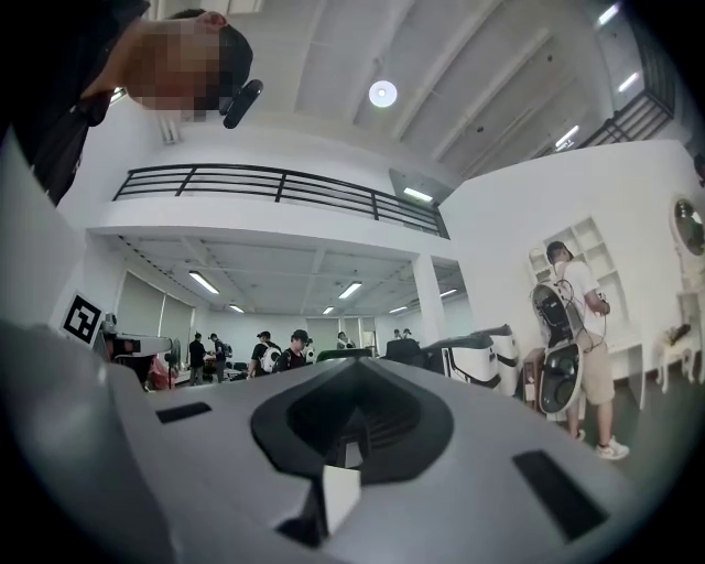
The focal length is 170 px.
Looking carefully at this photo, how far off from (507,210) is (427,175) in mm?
2631

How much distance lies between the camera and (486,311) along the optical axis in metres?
2.079

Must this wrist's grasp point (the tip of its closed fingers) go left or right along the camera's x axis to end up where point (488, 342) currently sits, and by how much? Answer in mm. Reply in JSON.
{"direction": "right", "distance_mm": 1211}

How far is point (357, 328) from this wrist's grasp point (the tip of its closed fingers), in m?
6.156

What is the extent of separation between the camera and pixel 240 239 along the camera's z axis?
2.040m

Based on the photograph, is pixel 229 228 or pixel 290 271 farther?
pixel 290 271

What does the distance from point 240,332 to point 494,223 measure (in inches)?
279.72

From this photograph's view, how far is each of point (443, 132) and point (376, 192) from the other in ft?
11.420

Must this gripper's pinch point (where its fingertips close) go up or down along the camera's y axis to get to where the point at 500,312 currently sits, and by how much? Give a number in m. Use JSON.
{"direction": "down", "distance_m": 0.434}

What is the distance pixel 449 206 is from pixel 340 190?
211.2 centimetres

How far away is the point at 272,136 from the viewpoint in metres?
2.462

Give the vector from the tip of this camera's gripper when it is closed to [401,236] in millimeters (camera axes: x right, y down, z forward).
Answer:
(619, -645, 2193)

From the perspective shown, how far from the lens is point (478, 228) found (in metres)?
2.288

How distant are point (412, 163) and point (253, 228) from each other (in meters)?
4.073

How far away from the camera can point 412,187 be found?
16.728 ft

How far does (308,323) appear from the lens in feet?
18.687

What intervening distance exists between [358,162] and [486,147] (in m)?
4.273

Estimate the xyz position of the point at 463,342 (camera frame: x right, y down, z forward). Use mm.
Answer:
(951, 591, 1307)

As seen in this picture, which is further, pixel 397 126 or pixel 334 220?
pixel 397 126

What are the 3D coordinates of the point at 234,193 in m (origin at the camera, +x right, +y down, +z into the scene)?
(-1.714, -1.155, 1.806)

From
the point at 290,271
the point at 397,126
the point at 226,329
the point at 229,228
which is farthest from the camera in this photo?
the point at 226,329

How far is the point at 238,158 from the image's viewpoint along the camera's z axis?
82.32 inches

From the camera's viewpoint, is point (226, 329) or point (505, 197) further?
point (226, 329)

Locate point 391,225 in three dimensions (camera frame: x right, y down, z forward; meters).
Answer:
(0.467, -0.747, 2.280)

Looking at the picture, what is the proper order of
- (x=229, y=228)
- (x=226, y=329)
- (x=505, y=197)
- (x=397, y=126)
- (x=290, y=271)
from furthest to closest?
1. (x=226, y=329)
2. (x=397, y=126)
3. (x=290, y=271)
4. (x=505, y=197)
5. (x=229, y=228)

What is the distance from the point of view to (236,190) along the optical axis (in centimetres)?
181.9

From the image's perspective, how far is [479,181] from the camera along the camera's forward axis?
7.232 ft
